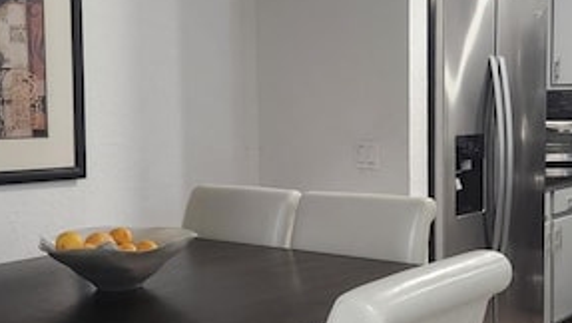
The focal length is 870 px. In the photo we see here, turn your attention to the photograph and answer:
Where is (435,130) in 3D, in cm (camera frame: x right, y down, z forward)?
(59, -12, 341)

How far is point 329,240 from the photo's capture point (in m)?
2.61

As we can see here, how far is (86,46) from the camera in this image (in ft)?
10.1

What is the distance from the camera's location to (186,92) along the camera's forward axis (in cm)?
344

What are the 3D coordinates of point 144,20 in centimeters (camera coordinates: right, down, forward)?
(-52, -52, 326)

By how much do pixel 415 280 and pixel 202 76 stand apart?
2.29 m

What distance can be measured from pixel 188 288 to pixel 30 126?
1094mm

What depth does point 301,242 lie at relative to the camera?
269 centimetres

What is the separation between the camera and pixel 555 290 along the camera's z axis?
14.8ft

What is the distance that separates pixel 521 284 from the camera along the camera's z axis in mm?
3851

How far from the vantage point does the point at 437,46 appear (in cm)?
339

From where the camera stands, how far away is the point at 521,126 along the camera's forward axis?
3833mm

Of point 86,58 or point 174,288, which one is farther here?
point 86,58

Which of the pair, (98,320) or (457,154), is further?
(457,154)

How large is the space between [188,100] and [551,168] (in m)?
2.36

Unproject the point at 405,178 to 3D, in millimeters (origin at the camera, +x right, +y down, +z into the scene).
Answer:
(455, 65, 3313)

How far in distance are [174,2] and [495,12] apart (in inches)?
52.4

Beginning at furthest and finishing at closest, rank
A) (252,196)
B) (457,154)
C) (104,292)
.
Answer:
(457,154) → (252,196) → (104,292)

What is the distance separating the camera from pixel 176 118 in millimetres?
3405

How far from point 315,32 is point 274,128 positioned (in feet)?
1.45

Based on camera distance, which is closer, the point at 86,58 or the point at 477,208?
the point at 86,58

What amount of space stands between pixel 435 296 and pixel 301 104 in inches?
89.9

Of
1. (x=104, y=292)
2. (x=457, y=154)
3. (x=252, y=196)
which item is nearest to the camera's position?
(x=104, y=292)
